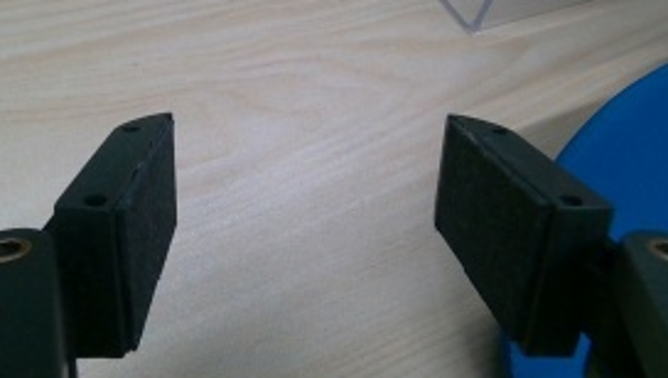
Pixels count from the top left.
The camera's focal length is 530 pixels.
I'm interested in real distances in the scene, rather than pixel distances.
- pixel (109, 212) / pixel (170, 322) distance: 0.072 m.
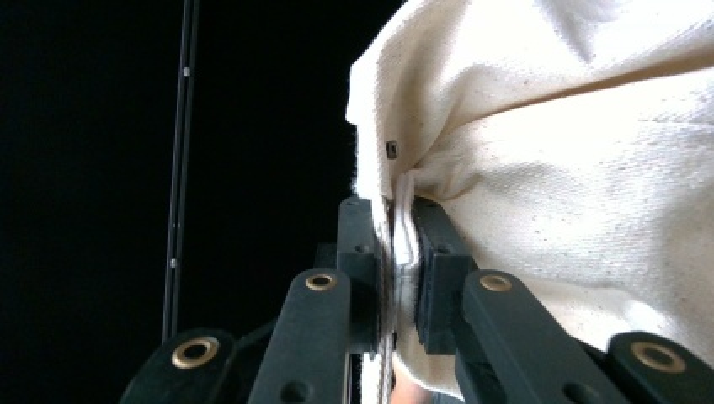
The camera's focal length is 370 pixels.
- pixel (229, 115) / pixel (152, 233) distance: 0.401 m.
